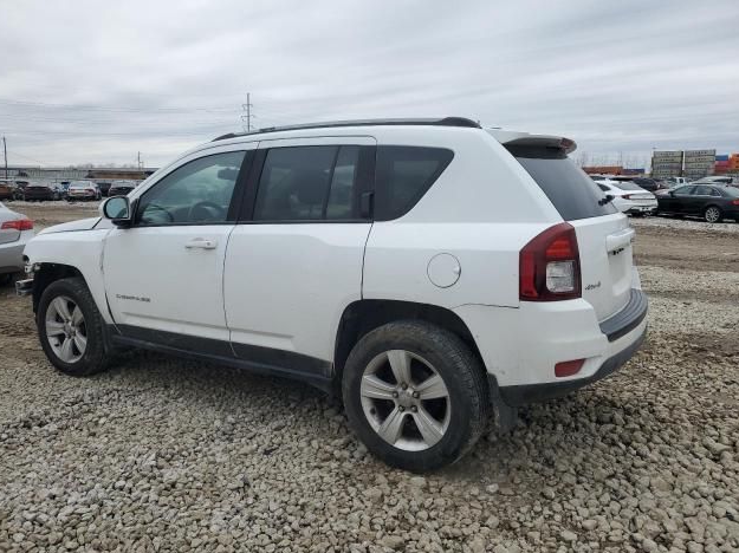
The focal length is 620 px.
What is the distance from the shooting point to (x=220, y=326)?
3.85 m

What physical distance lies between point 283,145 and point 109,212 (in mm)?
1423

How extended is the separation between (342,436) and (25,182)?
4603cm

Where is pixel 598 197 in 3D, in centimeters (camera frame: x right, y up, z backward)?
(135, 46, -364)

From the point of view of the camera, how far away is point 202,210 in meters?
4.08

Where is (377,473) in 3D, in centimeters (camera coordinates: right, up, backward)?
(4, -105, -329)

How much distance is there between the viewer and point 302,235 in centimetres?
348

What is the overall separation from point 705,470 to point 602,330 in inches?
40.2

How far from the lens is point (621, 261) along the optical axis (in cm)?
349

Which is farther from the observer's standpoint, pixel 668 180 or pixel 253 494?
pixel 668 180

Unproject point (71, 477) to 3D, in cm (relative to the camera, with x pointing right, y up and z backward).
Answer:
(-158, -107, -326)

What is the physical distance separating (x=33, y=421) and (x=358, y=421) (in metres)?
2.20

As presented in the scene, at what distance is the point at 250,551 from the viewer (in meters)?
2.66

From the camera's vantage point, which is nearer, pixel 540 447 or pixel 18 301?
pixel 540 447

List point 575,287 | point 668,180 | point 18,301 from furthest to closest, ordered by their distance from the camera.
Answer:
point 668,180, point 18,301, point 575,287

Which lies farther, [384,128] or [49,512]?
[384,128]

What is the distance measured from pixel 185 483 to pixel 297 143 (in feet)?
6.71

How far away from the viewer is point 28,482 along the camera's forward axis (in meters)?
3.22

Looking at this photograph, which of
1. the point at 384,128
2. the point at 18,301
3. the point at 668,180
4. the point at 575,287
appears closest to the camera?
the point at 575,287

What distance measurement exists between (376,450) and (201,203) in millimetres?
1997

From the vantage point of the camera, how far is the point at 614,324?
126 inches

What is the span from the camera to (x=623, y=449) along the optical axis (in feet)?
11.6

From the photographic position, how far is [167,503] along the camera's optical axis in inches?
119
